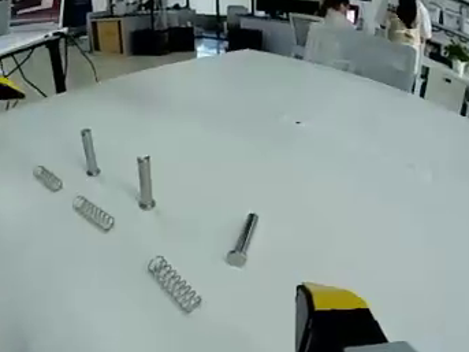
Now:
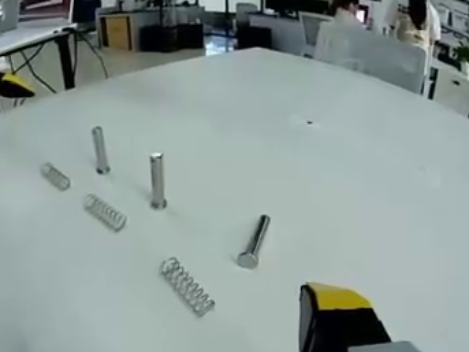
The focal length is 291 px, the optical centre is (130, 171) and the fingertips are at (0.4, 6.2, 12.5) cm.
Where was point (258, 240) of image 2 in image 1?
[246, 238]
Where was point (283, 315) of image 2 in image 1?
[274, 312]
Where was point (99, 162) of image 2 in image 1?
[88, 164]
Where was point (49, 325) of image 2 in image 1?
[42, 324]
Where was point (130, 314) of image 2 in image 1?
[120, 312]
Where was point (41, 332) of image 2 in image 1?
[39, 331]
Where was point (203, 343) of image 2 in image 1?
[194, 342]
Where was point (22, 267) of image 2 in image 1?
[14, 269]
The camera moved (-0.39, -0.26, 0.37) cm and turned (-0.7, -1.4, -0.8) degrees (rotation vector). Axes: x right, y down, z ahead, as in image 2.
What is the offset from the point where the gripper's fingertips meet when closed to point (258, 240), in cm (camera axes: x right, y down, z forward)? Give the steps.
Match in image 1: (246, 238)
Lens distortion: too large to triangulate
Depth by eye ~ 23.6 cm
Right of the camera ~ 11.4 cm
Down from the camera ~ 6.1 cm
Offset = (right, down, depth) - fingertips = (11.4, 6.1, 23.6) - (0.4, 6.2, 12.5) = (11.0, -0.1, 11.1) cm
Would the fingertips close on that exact spot? no
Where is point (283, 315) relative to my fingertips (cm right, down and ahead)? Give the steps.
Match in image 1: (274, 312)
Lens distortion: too large to triangulate
Depth by eye ~ 17.6 cm
Right of the camera ~ 11.5 cm
Down from the camera ~ 10.8 cm
Offset = (right, down, depth) - fingertips = (11.5, 10.8, 17.6) - (0.4, 6.2, 12.5) = (11.1, 4.6, 5.1) cm
Would the fingertips close on that exact spot? no
